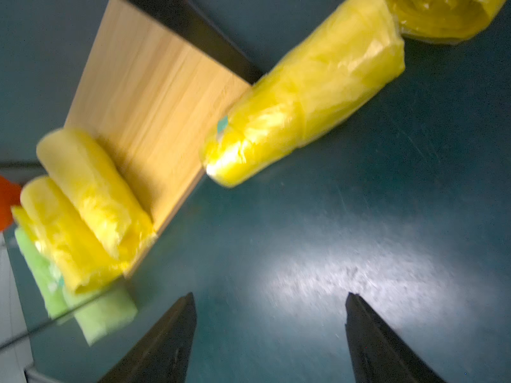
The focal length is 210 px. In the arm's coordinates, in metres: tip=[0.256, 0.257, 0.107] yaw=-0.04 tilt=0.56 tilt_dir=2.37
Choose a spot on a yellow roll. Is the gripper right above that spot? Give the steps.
Yellow roll: at (304, 103)
Going straight down, the gripper lands at: (313, 241)
Offset right in the picture: about 0.002 m
Offset up in the picture: about 0.095 m
Picture right, in the arm's axes = (cos(yaw), sin(yaw)) = (cos(-0.04), sin(-0.04)) = (0.999, -0.040)
Picture up, in the arm's axes = (-sin(yaw), cos(yaw)) = (0.040, 0.999)
Move = offset right * picture right + offset up * picture up = 0.002 * (0.999, -0.040) + 0.095 * (0.040, 0.999) = (0.006, 0.095) m
New position = tip + move = (0.256, 0.257) + (0.006, 0.095) = (0.262, 0.352) m
Length of the move = sqrt(0.006^2 + 0.095^2) = 0.095 m
Lined up (within 0.02 m)? 0.095 >= 0.02, so no
